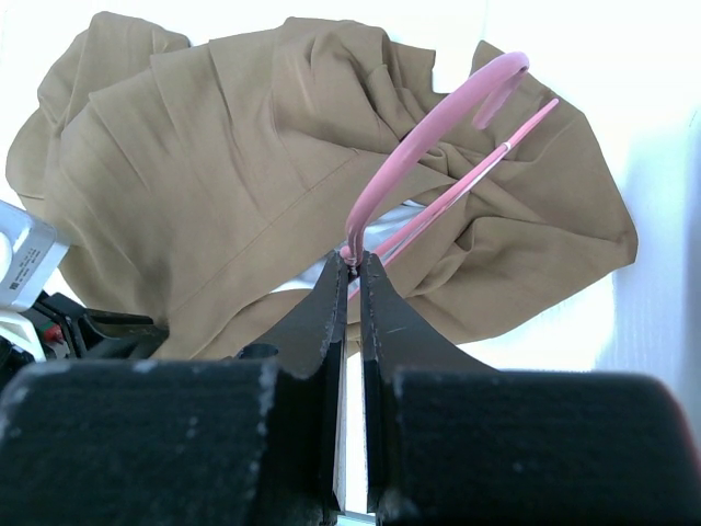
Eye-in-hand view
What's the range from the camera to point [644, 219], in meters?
0.300

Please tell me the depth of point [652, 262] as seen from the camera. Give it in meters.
0.293

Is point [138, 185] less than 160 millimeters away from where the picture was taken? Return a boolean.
false

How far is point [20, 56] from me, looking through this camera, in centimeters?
52.1

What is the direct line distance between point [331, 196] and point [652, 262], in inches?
9.5

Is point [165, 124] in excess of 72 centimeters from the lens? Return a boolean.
false

